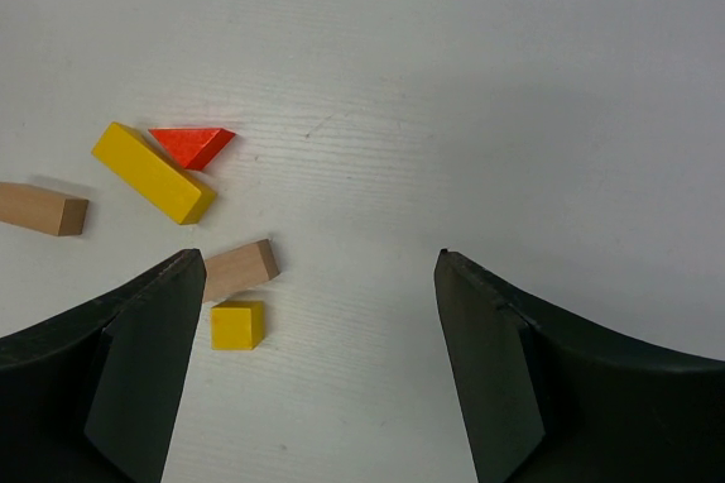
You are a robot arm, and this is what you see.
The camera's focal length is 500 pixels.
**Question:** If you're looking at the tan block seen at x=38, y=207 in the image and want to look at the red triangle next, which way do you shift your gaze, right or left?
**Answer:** right

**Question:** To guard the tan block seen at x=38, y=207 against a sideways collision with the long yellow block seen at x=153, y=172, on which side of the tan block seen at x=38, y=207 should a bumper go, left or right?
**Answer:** right

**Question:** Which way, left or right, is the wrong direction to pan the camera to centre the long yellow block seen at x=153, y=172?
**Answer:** right

